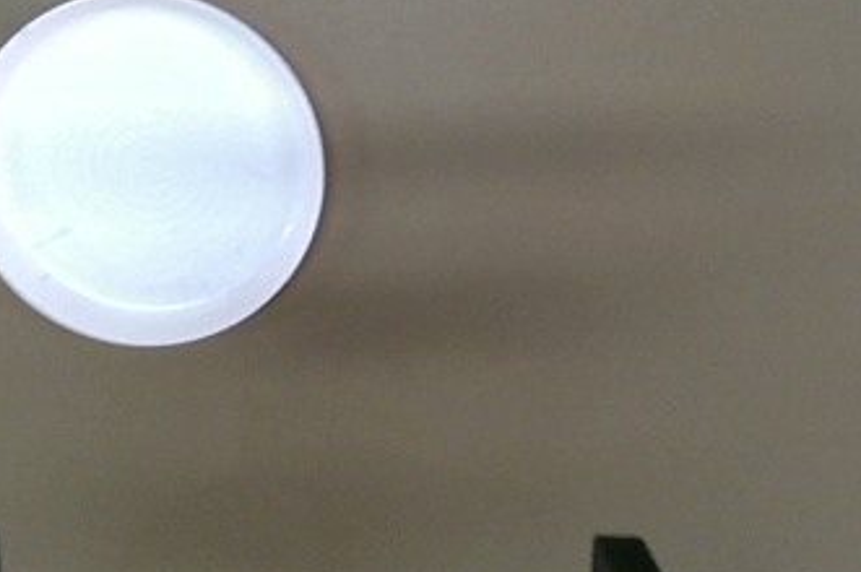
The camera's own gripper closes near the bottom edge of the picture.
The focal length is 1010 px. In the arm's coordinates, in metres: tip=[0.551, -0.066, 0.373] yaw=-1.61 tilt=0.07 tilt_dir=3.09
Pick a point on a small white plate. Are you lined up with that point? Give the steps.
Small white plate: at (141, 144)
Spot straight below the gripper: (343, 176)
Error right in the picture ~ -0.104 m
Error up in the picture ~ 0.019 m
Picture right, in the arm's axes = (cos(yaw), sin(yaw)) = (cos(-1.61), sin(-1.61)) = (-0.039, -0.999)
Picture up, in the arm's axes = (-sin(yaw), cos(yaw)) = (0.999, -0.039)
Move = error right * picture right + error up * picture up = -0.104 * (-0.039, -0.999) + 0.019 * (0.999, -0.039) = (0.023, 0.103) m
Goal = tip + move = (0.551, -0.066) + (0.023, 0.103) = (0.574, 0.037) m
Length of the move = sqrt(0.023**2 + 0.103**2) = 0.106 m
Lined up (within 0.02 m)? 0.106 >= 0.02, so no
